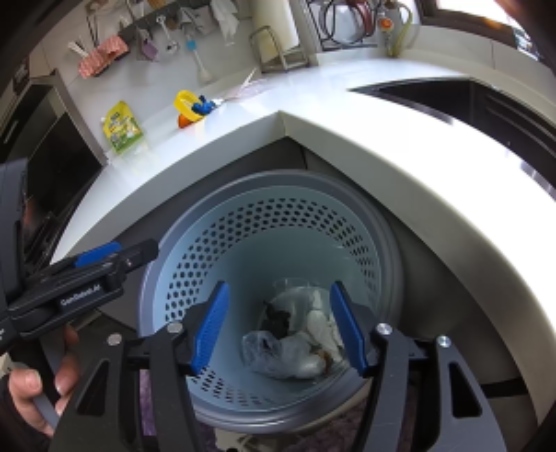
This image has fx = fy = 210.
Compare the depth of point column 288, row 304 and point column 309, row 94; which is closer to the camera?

The closer one is point column 309, row 94.

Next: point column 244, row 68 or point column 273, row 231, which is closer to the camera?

I'd say point column 273, row 231.

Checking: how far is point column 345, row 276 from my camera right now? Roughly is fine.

Somewhere near 28 cm.

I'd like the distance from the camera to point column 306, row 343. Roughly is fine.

Its depth is about 31 cm.

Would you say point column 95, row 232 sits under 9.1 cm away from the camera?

no

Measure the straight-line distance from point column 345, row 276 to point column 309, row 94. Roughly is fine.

Roughly 26 cm.

